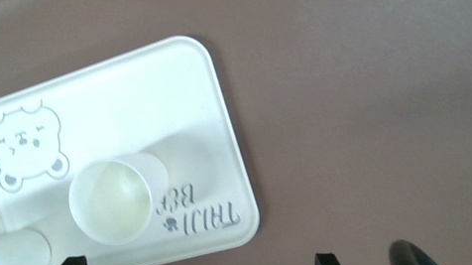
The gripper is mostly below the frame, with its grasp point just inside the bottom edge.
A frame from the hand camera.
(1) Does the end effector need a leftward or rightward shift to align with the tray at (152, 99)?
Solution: left
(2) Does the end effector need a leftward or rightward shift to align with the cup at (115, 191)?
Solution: left
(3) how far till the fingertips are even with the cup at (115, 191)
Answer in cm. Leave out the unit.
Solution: 22.1
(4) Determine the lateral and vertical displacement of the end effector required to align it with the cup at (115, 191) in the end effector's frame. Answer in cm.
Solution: 9.9 to the left and 3.7 down
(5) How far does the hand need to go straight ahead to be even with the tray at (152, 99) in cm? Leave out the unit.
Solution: 24.5
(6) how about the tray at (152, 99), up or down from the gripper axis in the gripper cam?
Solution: up
